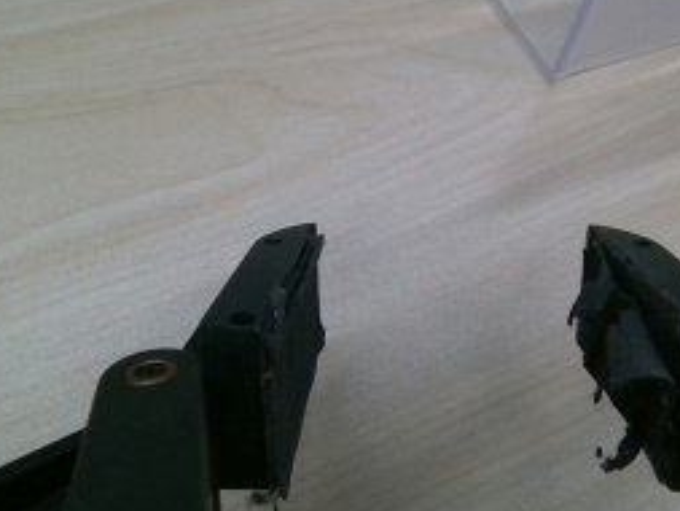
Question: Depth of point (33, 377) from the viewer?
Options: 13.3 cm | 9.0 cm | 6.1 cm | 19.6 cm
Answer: 13.3 cm

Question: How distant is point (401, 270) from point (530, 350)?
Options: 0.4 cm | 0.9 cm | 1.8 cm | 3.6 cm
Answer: 3.6 cm

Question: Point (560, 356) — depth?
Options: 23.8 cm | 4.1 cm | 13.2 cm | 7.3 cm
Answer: 13.2 cm

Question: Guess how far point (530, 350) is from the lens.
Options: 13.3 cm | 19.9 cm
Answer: 13.3 cm

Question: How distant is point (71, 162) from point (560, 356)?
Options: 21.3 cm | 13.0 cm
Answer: 13.0 cm

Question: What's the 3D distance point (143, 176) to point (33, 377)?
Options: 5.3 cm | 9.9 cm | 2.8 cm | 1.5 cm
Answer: 5.3 cm

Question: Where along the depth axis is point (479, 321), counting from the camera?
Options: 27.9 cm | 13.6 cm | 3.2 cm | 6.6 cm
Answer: 13.6 cm

